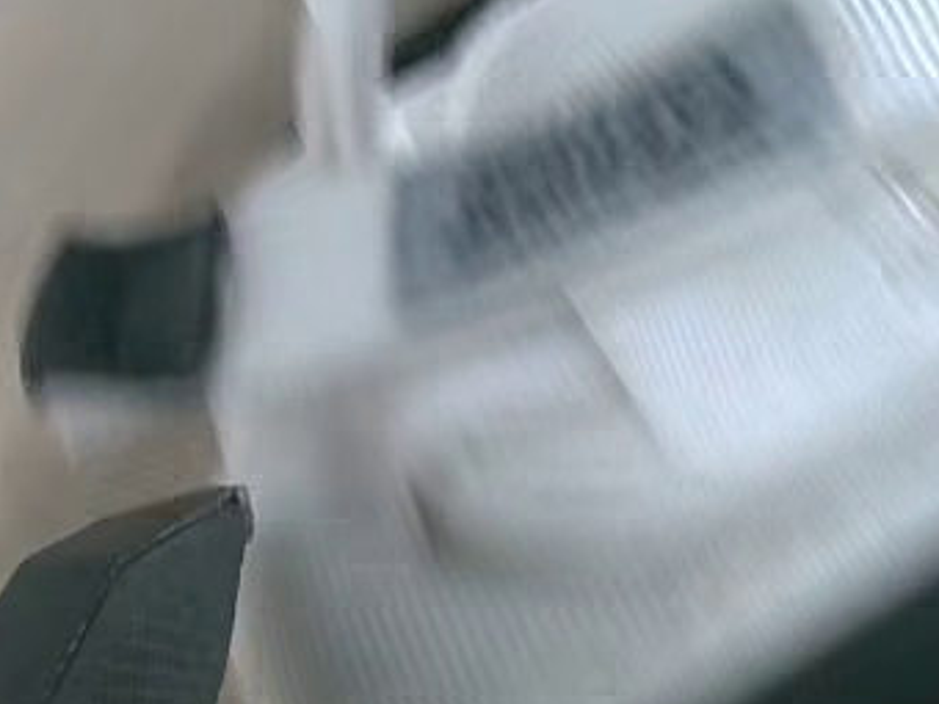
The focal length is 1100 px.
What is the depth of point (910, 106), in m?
0.094
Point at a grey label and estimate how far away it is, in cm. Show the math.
Pixel: (744, 100)
Edges: (396, 247), (818, 61)
Span in pixels = √((818 − 396)² + (247 − 61)²) = 461 px
Physical span ≈ 4.2 cm
Depth = focal length × physical span ÷ span in pixels = 1100 × 4.2 ÷ 461 = 10.0 cm
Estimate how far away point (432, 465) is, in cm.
10.3
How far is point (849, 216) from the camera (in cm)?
9.7
